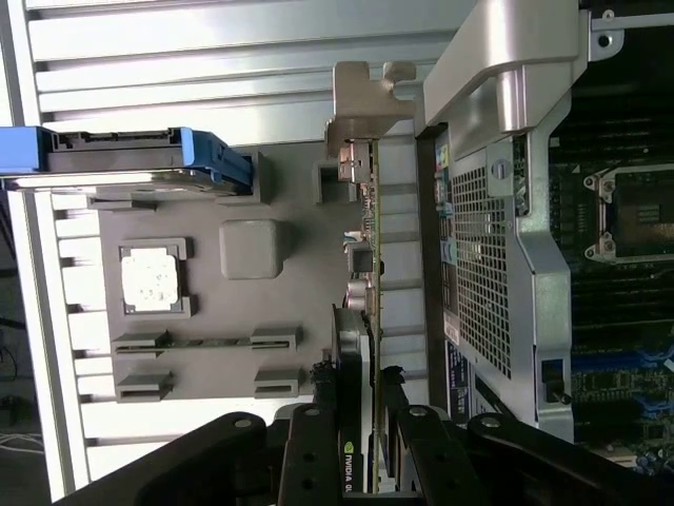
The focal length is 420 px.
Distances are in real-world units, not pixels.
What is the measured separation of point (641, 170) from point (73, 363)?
0.494 meters

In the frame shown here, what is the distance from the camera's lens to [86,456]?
365mm

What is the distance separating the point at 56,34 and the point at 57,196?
131 mm

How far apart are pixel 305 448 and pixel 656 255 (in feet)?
1.169

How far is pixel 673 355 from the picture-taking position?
334mm

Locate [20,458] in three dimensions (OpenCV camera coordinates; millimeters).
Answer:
(-951, 602, 1239)

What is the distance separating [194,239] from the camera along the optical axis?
13.35 inches

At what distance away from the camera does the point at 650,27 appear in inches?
6.79

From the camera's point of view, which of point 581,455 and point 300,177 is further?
point 300,177

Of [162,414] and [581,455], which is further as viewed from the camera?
[162,414]

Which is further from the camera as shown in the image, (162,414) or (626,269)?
(162,414)

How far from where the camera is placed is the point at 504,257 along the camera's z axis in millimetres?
208

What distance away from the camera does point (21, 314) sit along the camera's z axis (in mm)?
1190

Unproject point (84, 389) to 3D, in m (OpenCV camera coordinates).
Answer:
(-0.219, 0.115, 0.358)

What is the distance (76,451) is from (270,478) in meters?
0.363

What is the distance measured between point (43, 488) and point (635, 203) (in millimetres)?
1635

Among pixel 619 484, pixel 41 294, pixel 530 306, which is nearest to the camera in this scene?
pixel 619 484

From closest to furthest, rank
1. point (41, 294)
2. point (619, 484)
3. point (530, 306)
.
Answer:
point (619, 484)
point (530, 306)
point (41, 294)

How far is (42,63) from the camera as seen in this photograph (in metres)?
0.337

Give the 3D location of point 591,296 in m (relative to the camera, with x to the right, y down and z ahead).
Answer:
(0.204, 0.031, 0.328)

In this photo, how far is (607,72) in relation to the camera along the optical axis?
24.4 cm

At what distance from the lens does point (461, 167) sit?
26.4 cm

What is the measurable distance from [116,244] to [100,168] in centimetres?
16.8
